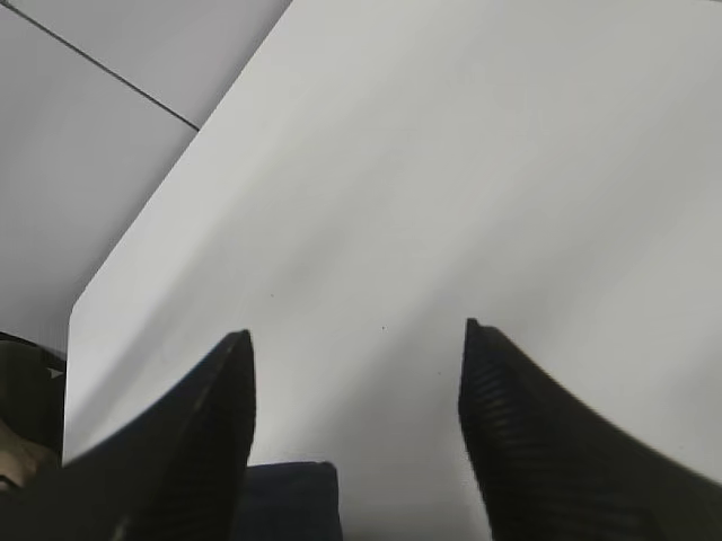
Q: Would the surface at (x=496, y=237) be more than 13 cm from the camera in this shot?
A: Yes
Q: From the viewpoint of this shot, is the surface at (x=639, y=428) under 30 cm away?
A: Yes
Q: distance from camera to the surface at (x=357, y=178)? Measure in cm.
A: The distance from the camera to the surface at (x=357, y=178) is 43.4 cm.
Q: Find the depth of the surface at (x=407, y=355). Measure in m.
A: The camera is separated from the surface at (x=407, y=355) by 0.313 m.
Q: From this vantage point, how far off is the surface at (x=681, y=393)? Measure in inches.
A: Seen from the camera, the surface at (x=681, y=393) lies at a depth of 8.2 in.
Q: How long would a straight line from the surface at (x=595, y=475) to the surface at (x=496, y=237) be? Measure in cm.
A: The direct distance between the surface at (x=595, y=475) and the surface at (x=496, y=237) works out to 24.6 cm.
